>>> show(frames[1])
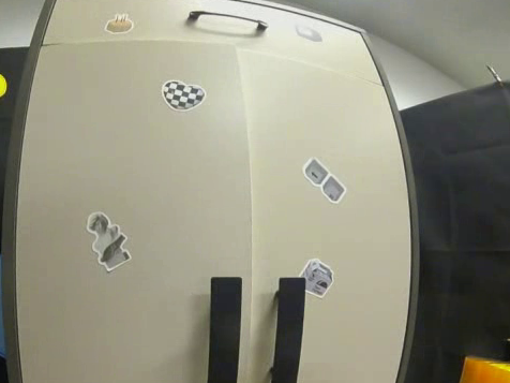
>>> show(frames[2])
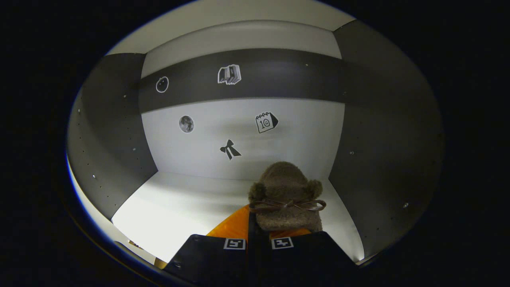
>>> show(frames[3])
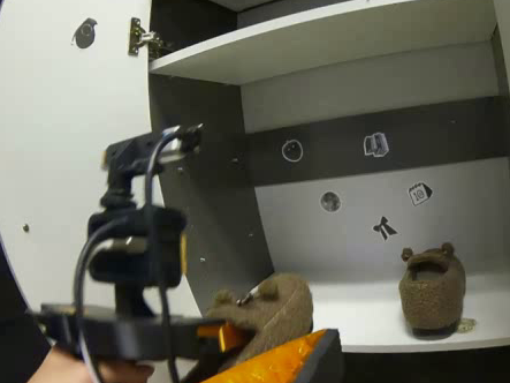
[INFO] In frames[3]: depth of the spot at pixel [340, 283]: 26.4in
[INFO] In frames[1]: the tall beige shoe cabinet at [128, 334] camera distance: 12.2in
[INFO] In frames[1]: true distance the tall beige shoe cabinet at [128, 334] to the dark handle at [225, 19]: 20.0in
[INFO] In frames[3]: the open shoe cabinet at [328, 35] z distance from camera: 18.1in
